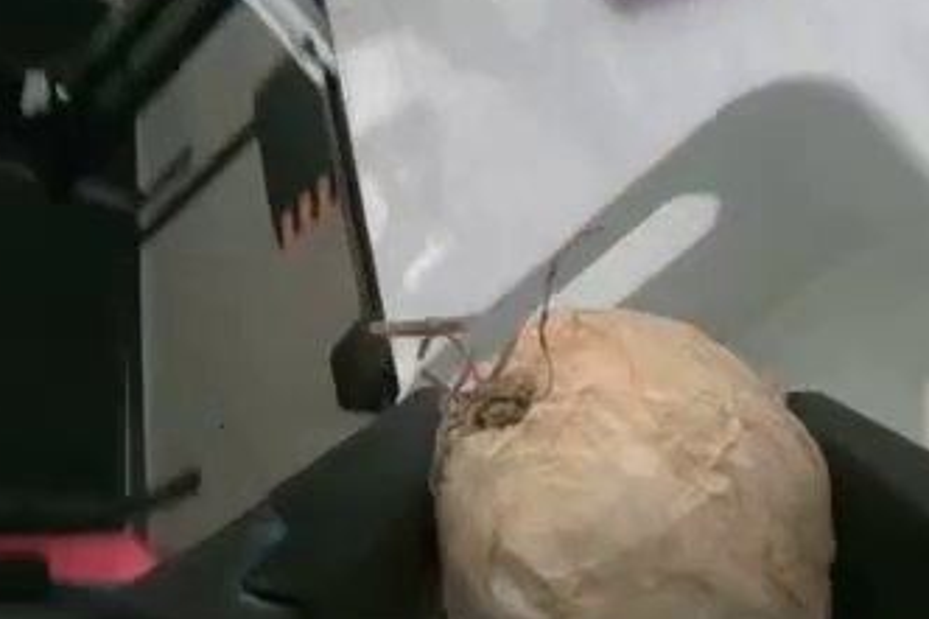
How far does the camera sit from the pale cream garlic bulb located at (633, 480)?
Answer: It's about 0.081 m away.
